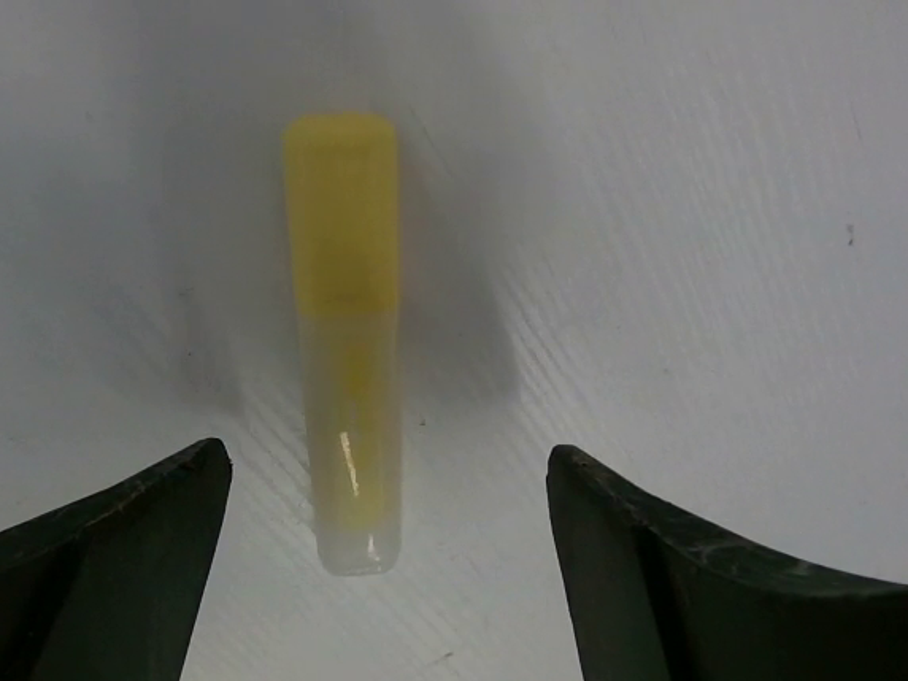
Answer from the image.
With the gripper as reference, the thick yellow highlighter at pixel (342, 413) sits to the left.
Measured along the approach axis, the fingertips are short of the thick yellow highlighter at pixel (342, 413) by 1.4cm.
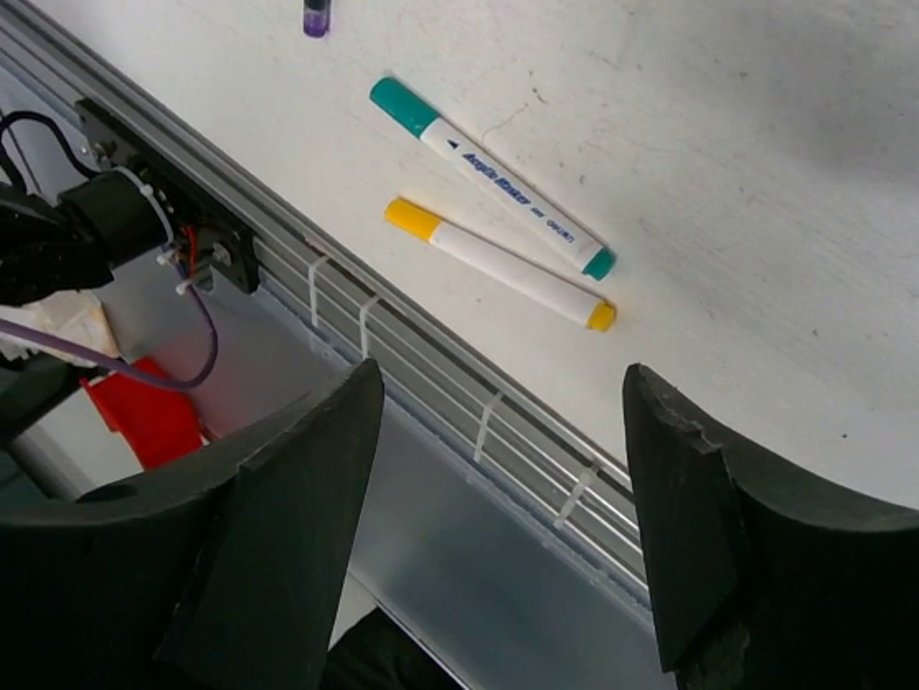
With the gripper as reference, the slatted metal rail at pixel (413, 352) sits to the left.
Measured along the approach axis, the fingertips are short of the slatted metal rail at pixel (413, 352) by 14.7cm.
